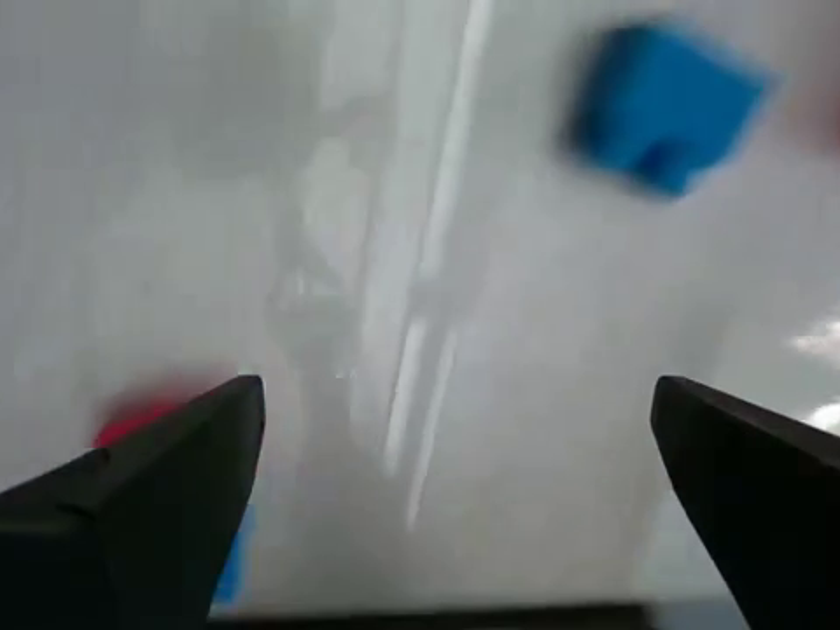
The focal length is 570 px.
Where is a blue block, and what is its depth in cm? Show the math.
Location: (672, 95)
Opposite edges: (592, 74), (733, 144)
Apparent span = √((733 − 592)² + (144 − 74)²) = 157 px
Physical span ≈ 6.7 cm
Distance from the camera = focal length × physical span / apparent span = 570 × 6.7 / 157 = 24.3 cm
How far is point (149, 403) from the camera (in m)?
0.264
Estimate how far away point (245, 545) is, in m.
0.306
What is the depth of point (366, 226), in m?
0.254
